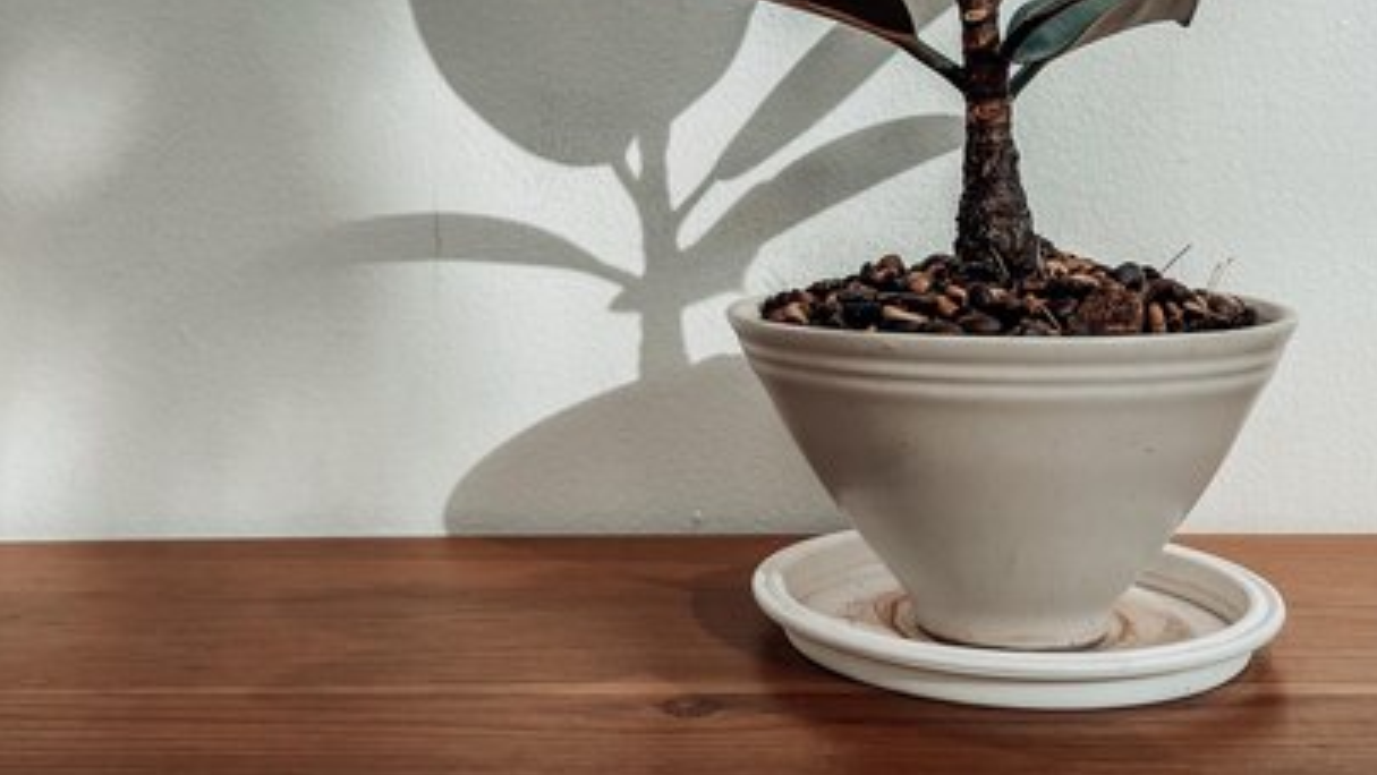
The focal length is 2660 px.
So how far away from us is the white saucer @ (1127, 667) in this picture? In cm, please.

82.2

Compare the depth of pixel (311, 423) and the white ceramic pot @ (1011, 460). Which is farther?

pixel (311, 423)

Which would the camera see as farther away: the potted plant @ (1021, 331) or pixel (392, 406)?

pixel (392, 406)

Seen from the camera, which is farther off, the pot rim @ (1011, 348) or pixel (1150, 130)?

pixel (1150, 130)

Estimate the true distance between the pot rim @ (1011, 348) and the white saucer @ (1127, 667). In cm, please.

10.9

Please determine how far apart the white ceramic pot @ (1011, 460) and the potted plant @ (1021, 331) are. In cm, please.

4.4

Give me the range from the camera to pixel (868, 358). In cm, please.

82.1

